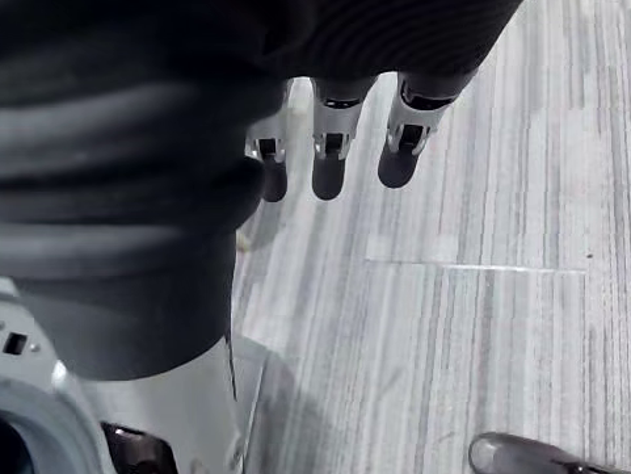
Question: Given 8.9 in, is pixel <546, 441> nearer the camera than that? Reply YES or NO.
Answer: NO.

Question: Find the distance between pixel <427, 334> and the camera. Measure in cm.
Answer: 62.2 cm.

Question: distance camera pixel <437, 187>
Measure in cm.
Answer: 72.8 cm.

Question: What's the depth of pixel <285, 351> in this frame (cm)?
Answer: 68.4 cm.

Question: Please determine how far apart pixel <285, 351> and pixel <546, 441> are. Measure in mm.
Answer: 389 mm.

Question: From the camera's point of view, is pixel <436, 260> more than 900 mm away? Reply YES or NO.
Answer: NO.

